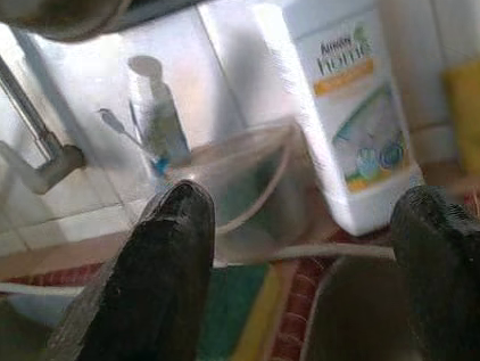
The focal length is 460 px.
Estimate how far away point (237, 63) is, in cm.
42.3
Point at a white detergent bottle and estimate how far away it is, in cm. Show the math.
Pixel: (338, 128)
Opposite edges: (295, 112), (394, 74)
Apparent size = √((394 − 295)² + (112 − 74)²) = 106 px
Real size ≈ 7.4 cm
Depth = focal length × real size / apparent size = 460 × 7.4 / 106 = 32.1 cm
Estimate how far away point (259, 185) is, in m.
0.36
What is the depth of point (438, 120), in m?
0.40
